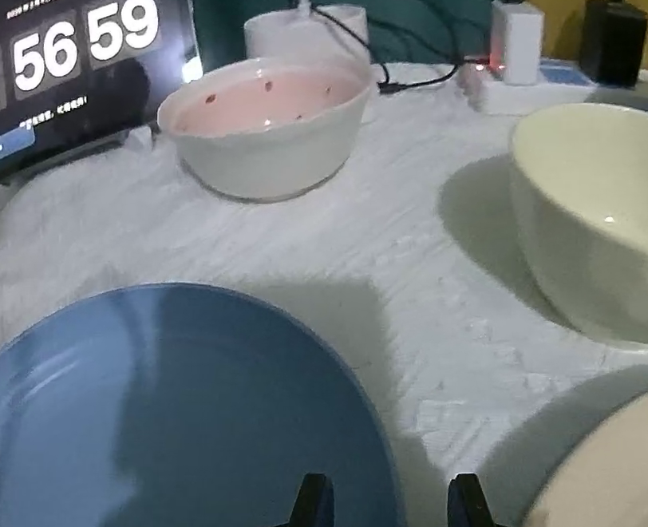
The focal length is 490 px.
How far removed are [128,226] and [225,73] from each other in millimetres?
115

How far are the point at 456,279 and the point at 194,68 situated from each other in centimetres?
26.7

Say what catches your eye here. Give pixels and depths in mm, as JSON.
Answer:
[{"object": "tablet", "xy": [53, 61], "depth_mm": 330}]

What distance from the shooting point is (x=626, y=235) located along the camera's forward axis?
0.705ft

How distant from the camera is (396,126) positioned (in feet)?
1.086

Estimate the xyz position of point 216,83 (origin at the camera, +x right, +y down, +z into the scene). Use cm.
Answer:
(-7.1, -11.8, 30.1)

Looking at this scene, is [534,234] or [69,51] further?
[69,51]

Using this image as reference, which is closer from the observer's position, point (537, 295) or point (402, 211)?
point (537, 295)

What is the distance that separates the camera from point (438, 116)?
0.339 m

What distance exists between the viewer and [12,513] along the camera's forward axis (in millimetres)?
146

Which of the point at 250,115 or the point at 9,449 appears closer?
the point at 9,449

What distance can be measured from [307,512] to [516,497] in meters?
0.083

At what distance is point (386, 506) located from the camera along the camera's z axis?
121 mm

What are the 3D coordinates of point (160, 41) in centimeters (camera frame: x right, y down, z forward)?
(-13.0, -17.7, 34.5)

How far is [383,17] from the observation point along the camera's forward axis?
38.2cm

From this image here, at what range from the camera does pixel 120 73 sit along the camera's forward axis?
34.4cm

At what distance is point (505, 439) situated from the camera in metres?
0.152

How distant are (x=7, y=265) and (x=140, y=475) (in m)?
0.200
